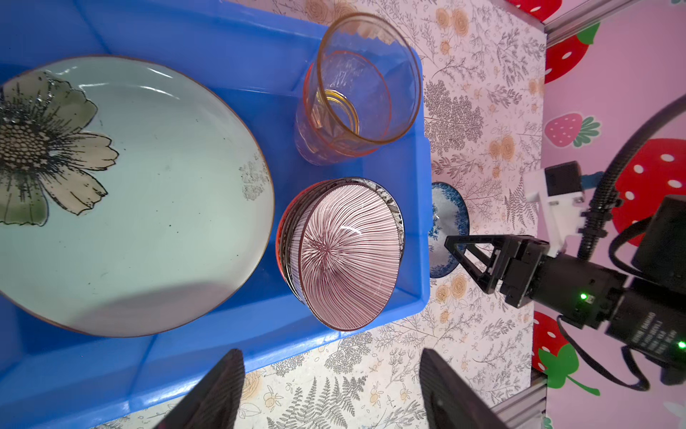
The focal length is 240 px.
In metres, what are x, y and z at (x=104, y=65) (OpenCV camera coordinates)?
(-0.166, -0.109, 0.174)

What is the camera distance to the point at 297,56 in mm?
205

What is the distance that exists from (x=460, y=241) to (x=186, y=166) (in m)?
0.315

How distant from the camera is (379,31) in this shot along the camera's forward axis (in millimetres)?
174

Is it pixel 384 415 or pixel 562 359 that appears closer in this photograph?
pixel 384 415

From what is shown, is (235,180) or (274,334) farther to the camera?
(235,180)

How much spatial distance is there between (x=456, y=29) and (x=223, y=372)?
0.517m

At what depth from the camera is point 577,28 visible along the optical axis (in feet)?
1.630

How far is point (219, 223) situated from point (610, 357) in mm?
736

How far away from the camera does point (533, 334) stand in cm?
58.1

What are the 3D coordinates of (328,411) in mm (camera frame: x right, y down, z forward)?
(-5, 235, 323)

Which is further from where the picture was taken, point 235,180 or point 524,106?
point 524,106

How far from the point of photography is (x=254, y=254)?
0.229 metres

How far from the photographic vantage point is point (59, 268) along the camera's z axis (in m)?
0.178

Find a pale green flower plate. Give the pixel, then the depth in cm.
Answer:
(155, 201), 20.3 cm

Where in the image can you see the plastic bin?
(207, 40)

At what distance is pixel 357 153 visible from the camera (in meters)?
0.199

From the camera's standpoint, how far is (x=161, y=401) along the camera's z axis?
0.156 m

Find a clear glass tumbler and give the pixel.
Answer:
(357, 93)

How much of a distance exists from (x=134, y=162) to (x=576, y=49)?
0.802 m

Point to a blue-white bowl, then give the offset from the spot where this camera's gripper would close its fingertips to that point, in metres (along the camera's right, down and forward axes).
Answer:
(447,218), offset (0.170, -0.059, 0.260)
